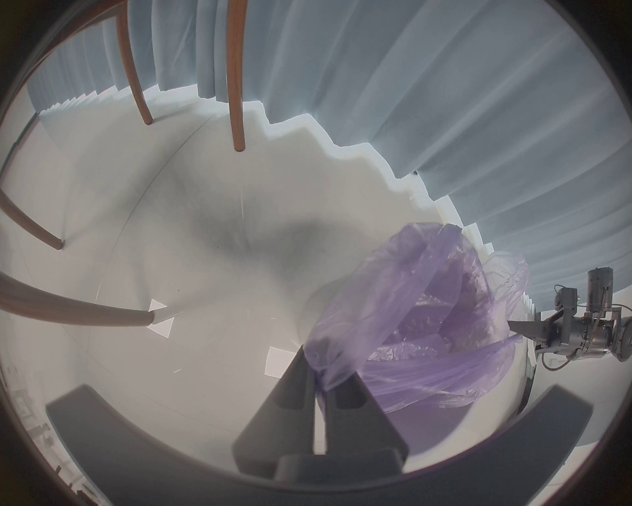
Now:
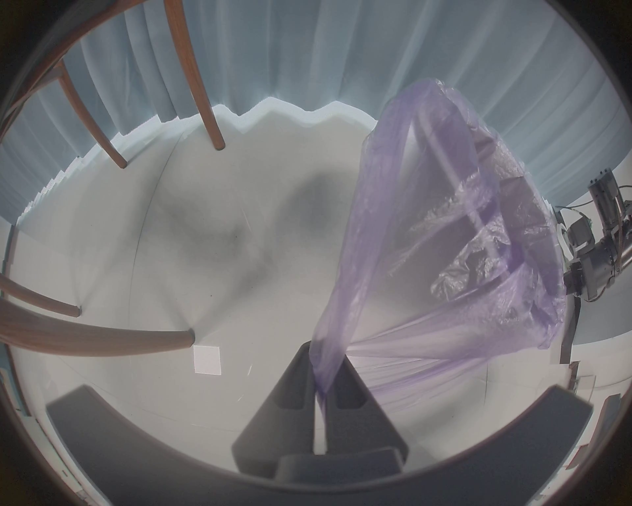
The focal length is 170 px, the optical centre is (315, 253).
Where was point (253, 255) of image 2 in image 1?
[229, 268]
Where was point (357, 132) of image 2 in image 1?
[376, 181]
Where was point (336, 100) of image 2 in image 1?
[368, 142]
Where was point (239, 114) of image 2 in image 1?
[271, 121]
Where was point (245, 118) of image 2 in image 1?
[275, 127]
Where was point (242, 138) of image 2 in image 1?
[266, 145]
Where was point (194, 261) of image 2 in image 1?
[177, 251]
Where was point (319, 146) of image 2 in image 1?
[331, 184]
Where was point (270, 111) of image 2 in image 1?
[303, 127]
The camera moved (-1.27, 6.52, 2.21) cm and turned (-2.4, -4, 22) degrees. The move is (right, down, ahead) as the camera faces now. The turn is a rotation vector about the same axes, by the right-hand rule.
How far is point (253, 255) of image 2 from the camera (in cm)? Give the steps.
Match in image 1: (229, 268)
Lens distortion: too large to triangulate
Depth ≈ 28.3 cm
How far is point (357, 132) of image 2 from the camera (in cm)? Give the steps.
Match in image 1: (376, 181)
Lens distortion: too large to triangulate
Depth ≈ 41.0 cm
